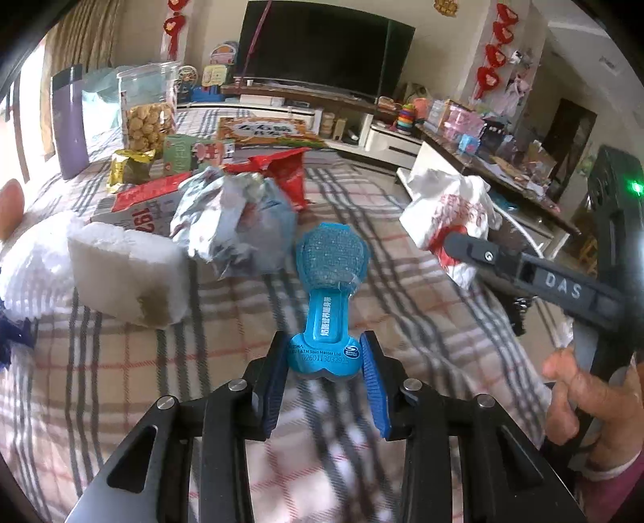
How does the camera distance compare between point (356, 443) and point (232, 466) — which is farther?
point (356, 443)

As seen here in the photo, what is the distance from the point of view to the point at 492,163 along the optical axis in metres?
1.025

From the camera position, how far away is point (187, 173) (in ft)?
0.543

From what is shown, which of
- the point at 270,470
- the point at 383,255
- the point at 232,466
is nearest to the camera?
the point at 232,466

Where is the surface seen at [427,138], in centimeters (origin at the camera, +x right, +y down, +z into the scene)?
(55.3, -75.0, 112.6)

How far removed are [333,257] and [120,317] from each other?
0.147m

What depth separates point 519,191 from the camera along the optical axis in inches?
34.66

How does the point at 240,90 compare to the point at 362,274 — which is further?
the point at 240,90

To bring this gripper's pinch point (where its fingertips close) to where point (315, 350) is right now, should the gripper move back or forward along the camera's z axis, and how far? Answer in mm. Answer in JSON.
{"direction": "back", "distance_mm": 19}

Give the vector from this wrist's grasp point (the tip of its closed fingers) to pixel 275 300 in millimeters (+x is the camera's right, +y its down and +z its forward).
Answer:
(-34, -18, 32)

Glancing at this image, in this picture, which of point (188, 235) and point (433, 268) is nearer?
point (188, 235)

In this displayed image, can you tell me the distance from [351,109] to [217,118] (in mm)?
1351

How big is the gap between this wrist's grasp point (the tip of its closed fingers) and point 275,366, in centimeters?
4.8

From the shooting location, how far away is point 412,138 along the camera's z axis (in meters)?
1.464

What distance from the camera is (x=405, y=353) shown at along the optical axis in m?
0.149

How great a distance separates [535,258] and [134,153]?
1.223ft

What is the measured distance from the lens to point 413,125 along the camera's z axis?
1432 millimetres

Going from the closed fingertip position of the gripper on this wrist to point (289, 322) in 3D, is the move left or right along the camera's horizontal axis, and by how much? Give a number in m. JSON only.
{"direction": "left", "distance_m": 0.023}

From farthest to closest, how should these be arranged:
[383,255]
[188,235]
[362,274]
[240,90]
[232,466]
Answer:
[240,90] > [383,255] > [362,274] > [188,235] > [232,466]

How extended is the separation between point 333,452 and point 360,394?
38mm

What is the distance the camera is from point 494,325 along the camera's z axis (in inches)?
7.12

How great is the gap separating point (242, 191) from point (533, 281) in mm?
160

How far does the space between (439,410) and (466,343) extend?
0.427 feet

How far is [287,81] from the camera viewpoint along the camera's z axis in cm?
138.2

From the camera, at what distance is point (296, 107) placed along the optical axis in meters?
1.445

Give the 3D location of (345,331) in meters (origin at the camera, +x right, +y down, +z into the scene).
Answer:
(0.009, 0.027, 0.119)

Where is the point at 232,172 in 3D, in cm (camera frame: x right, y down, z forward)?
(-7.5, -8.2, 17.6)
